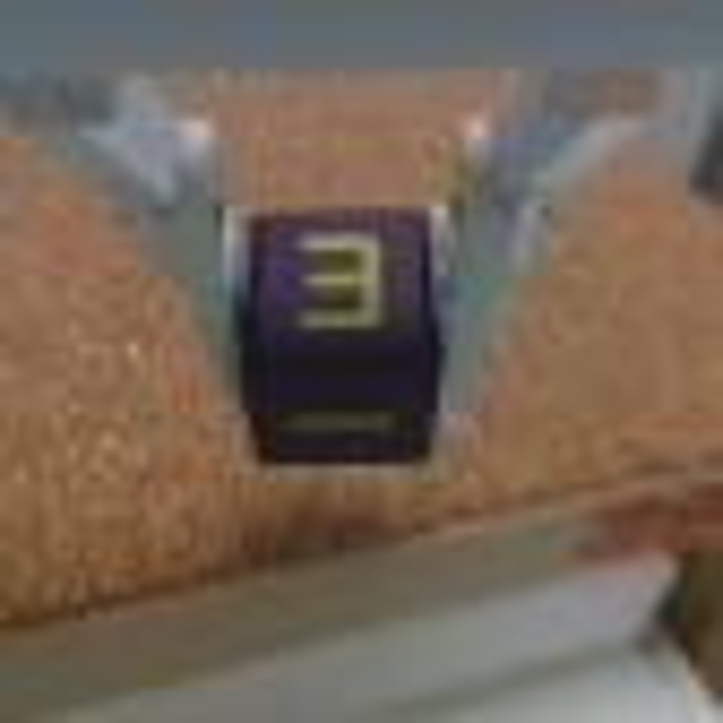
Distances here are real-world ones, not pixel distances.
The point at 305,589 and the point at 245,667 are 38 millimeters apart.
The estimated depth of the point at 555,296 from the camera is 312 millimeters.
Along the camera's viewing axis, the point at 305,589 is 228 millimeters out.
Of the point at 701,417 and the point at 98,210, the camera is farther from the point at 98,210.
The straight-line distance between the point at 701,417 and the point at 606,339 is 40 millimeters.
